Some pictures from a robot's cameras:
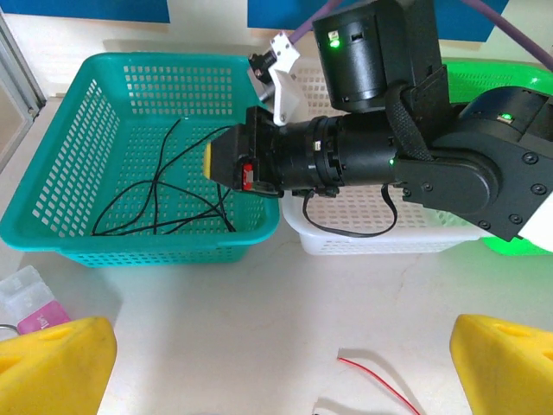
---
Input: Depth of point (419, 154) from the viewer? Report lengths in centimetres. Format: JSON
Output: {"answer_cm": 19.5}
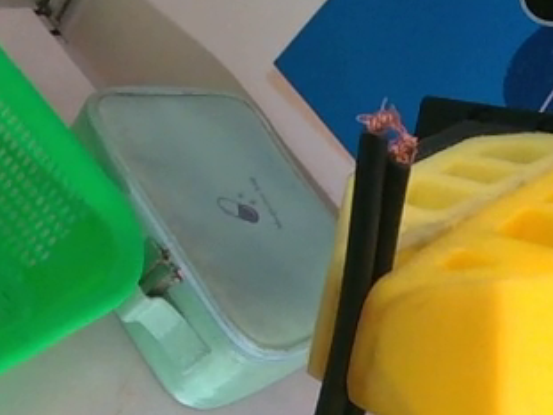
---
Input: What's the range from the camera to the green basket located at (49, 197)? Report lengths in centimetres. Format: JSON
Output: {"answer_cm": 47.0}
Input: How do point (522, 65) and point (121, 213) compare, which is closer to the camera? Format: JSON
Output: {"answer": "point (121, 213)"}
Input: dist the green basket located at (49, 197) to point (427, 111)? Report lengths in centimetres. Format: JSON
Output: {"answer_cm": 36.0}
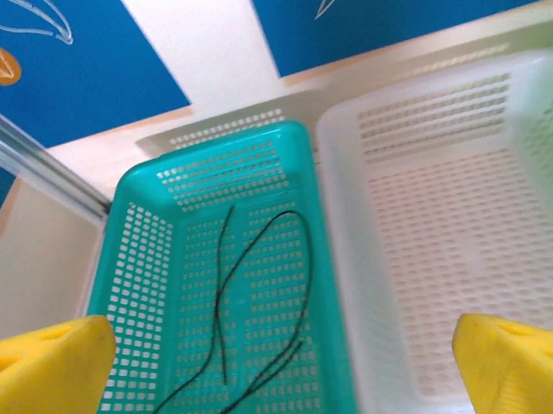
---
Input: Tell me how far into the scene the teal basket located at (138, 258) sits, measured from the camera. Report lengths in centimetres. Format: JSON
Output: {"answer_cm": 42.6}
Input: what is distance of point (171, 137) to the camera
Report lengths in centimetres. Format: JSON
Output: {"answer_cm": 50.2}
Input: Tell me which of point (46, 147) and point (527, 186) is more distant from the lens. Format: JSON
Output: {"answer": "point (46, 147)"}
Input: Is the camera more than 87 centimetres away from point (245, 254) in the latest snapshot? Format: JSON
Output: {"answer": false}
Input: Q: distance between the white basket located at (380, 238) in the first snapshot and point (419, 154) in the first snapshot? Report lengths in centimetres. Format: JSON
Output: {"answer_cm": 15.5}
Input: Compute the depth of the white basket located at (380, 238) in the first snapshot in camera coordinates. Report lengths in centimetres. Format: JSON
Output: {"answer_cm": 33.6}
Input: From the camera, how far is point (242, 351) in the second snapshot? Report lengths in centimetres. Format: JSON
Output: {"answer_cm": 47.0}
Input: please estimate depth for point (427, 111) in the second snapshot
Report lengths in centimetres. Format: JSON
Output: {"answer_cm": 16.4}
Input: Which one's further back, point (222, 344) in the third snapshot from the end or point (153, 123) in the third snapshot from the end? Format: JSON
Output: {"answer": "point (153, 123) in the third snapshot from the end"}
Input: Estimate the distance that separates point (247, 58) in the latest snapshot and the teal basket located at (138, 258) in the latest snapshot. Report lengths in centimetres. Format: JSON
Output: {"answer_cm": 28.0}
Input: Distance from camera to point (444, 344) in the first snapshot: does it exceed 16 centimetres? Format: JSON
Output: {"answer": true}
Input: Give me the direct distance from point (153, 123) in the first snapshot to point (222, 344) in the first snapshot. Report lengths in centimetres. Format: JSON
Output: {"answer_cm": 38.6}
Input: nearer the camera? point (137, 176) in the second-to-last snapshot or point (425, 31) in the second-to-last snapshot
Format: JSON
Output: {"answer": "point (137, 176) in the second-to-last snapshot"}
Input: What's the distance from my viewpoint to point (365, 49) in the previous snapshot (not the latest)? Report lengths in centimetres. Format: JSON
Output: {"answer_cm": 65.0}
